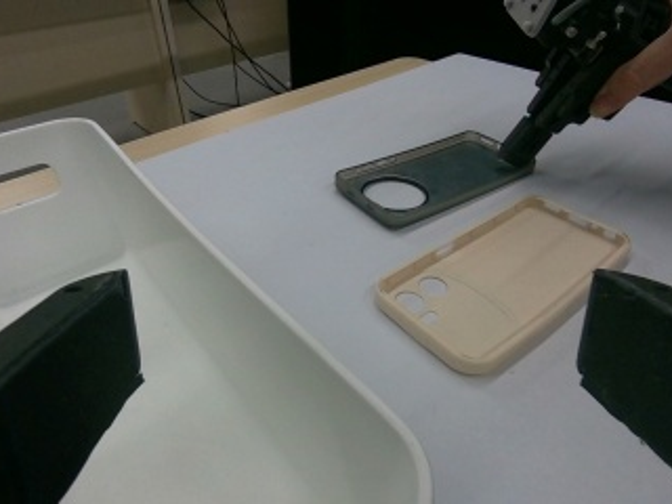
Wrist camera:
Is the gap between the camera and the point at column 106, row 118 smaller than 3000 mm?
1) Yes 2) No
1
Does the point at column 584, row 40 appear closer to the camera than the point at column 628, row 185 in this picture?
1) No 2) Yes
2
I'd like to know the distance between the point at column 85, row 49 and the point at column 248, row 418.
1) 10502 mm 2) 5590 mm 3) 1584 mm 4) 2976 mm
3
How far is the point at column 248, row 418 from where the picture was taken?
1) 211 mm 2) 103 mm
1
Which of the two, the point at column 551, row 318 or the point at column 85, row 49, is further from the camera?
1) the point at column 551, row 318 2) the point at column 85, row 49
2
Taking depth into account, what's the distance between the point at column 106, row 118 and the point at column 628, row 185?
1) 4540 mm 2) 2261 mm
2
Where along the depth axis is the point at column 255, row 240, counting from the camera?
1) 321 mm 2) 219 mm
1
